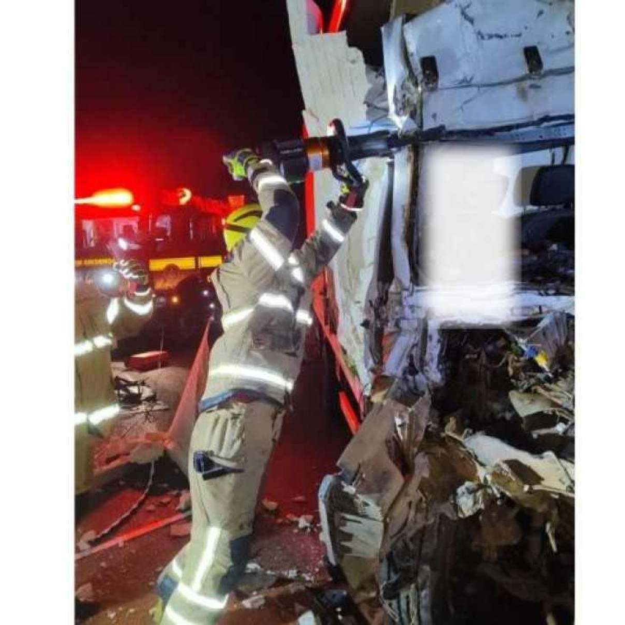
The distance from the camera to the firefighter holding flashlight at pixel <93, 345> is 3.54 meters.
